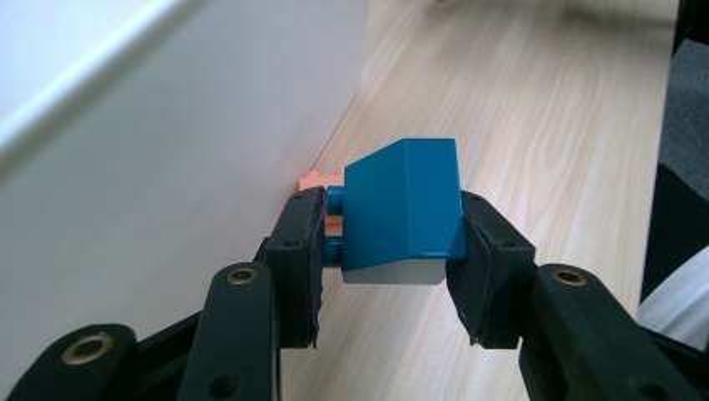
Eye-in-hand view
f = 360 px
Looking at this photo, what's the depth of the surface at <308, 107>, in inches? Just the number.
6.9

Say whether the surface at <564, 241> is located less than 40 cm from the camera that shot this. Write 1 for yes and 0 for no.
1

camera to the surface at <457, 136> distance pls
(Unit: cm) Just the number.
24.2

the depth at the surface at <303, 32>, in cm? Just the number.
14.1

